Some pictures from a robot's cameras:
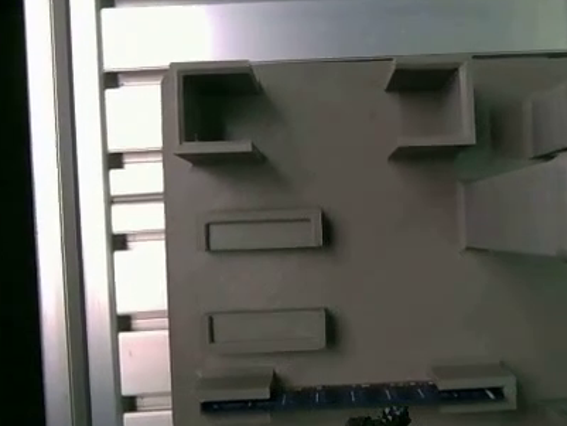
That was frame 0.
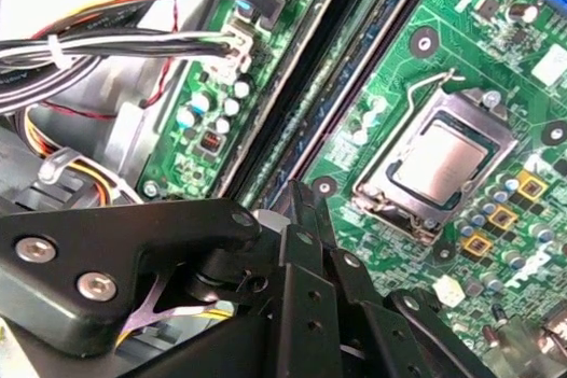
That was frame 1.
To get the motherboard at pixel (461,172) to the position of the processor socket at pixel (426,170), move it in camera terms 1.6 cm to the left, 0.1 cm up and 0.1 cm forward.
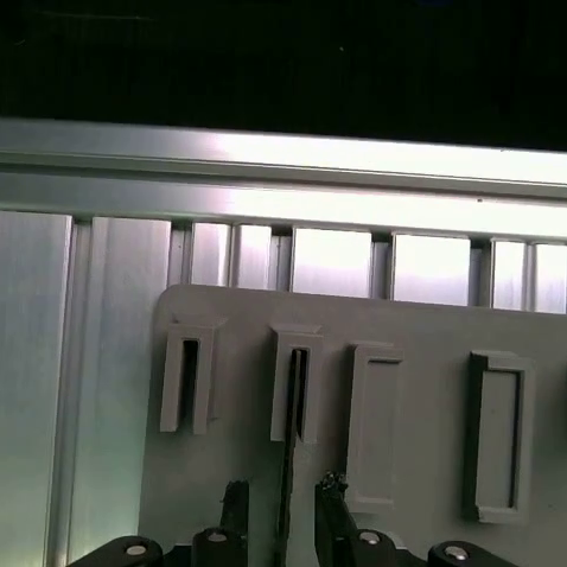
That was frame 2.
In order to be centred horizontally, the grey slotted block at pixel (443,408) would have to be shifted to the left.
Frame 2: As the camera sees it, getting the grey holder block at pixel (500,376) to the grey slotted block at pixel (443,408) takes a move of 1.8 cm to the left, 1.4 cm down and 0.8 cm forward.
